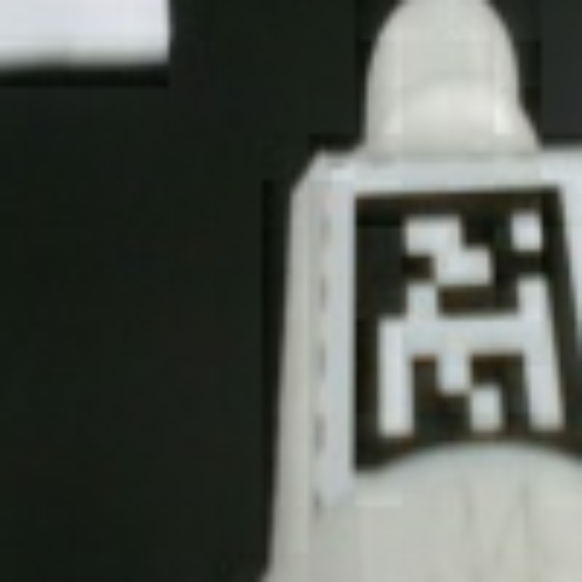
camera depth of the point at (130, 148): 0.211 m
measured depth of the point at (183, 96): 0.216 m
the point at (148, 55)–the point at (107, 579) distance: 0.069 m
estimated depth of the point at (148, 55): 0.217 m
